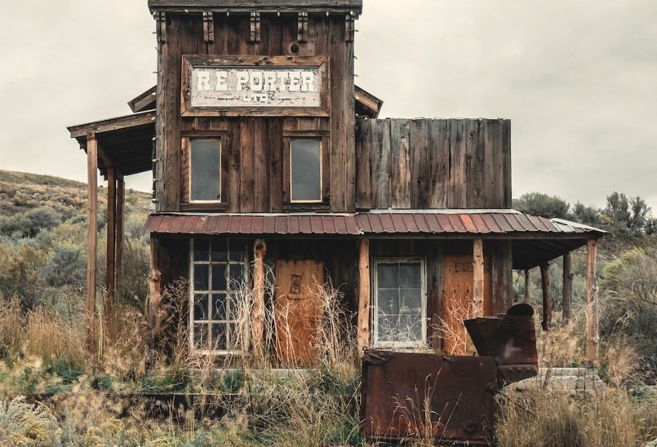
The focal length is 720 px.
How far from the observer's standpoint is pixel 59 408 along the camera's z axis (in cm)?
805

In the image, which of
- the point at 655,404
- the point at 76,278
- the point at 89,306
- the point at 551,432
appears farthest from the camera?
the point at 76,278

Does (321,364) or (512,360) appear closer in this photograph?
(512,360)

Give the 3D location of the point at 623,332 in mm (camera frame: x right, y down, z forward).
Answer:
(5977, 2208, 14909)

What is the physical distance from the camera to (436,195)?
14.4 m

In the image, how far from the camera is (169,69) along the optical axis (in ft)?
45.7

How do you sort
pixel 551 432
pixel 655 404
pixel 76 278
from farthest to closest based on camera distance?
pixel 76 278 > pixel 655 404 > pixel 551 432

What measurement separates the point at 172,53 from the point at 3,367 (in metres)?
7.23

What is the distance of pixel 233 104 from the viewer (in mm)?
13939

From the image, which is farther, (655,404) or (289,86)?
(289,86)

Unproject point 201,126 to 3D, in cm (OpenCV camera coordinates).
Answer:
(-244, -188, 1387)

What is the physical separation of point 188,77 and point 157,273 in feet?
12.8

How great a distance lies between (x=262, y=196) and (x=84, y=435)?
8.03m

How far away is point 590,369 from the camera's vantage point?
12.6 metres

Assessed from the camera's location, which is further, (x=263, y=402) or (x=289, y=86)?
(x=289, y=86)

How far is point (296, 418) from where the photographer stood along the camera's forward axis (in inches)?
289

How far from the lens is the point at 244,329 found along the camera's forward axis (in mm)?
12414

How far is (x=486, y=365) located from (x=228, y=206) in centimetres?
766

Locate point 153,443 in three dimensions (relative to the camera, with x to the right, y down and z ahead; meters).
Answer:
(-1.53, 1.92, 6.33)

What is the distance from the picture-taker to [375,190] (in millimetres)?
14321

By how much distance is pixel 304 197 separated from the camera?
552 inches

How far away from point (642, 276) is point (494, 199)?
4.92 meters

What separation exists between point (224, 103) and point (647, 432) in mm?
9336
